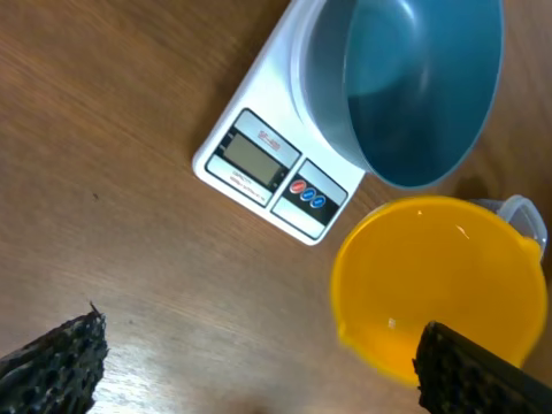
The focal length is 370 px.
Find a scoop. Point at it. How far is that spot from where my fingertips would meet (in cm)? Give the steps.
Where the fingertips would meet: pixel (263, 339), depth ≈ 9.5 cm
Scoop: pixel (439, 282), depth ≈ 13.4 cm
Ahead = object depth - fingertip depth = 13.4 - 9.5 = 3.9 cm
Right of the fingertips ≈ 6.3 cm
Down from the fingertips ≈ -0.7 cm
Straight-line distance = √(ahead² + right² + down²) = √(3.9² + 6.3² + (-0.7)²) = 7.4 cm
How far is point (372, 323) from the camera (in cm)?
13.8
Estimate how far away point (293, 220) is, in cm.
33.5
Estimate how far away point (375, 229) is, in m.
0.129
